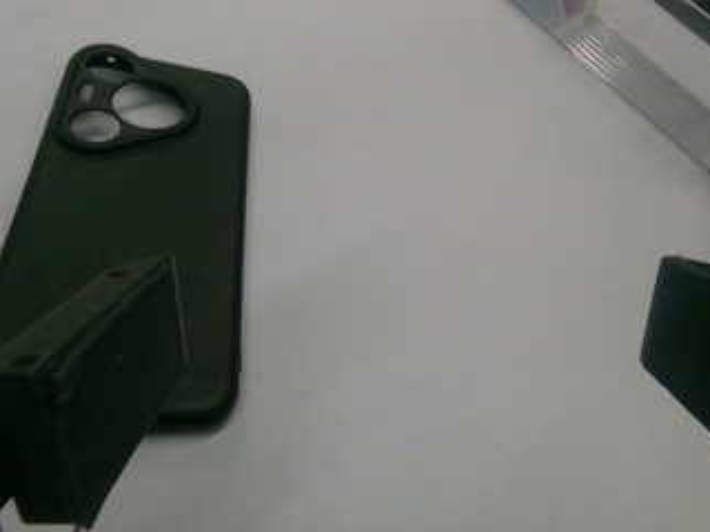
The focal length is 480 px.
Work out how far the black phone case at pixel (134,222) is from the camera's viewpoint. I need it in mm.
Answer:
176 millimeters.
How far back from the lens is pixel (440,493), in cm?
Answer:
17.0 centimeters.
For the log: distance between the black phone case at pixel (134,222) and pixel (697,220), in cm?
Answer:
33.7 centimeters.
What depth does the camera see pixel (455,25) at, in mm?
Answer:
346 millimeters.
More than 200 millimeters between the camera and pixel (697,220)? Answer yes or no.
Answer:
Yes.
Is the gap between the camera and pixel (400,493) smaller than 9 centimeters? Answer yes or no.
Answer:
No.
